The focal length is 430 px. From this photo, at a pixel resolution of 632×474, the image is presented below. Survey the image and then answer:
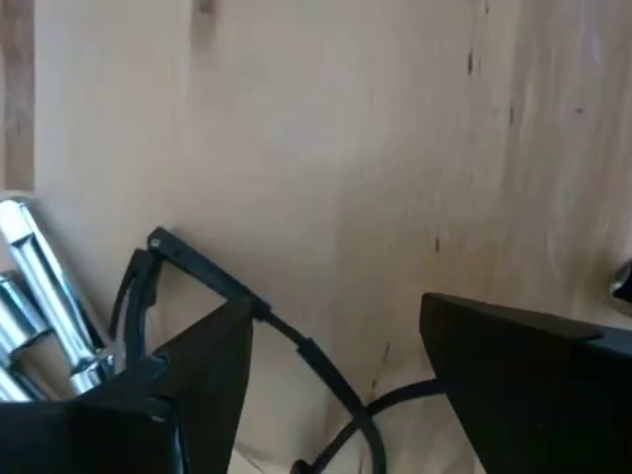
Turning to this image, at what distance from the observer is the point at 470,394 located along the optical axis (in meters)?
0.082

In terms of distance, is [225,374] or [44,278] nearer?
[225,374]

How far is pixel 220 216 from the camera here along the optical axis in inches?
4.71

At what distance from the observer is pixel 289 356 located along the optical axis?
12.2 centimetres

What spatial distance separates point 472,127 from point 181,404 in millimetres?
99

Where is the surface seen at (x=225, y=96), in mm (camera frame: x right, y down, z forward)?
(-25, -39, 117)

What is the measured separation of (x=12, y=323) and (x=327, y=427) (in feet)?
0.305

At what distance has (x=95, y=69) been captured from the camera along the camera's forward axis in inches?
4.61

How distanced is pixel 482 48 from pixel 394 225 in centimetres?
5.2

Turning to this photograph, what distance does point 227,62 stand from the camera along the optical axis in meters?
0.116

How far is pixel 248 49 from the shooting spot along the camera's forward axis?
0.116m

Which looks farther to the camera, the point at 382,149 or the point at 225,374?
the point at 382,149

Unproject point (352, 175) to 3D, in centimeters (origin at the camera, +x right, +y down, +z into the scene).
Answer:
(1.0, -1.7, 11.8)

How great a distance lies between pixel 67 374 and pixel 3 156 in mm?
66

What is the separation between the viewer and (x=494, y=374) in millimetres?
76

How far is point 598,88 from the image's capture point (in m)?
0.114

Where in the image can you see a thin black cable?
(308,356)
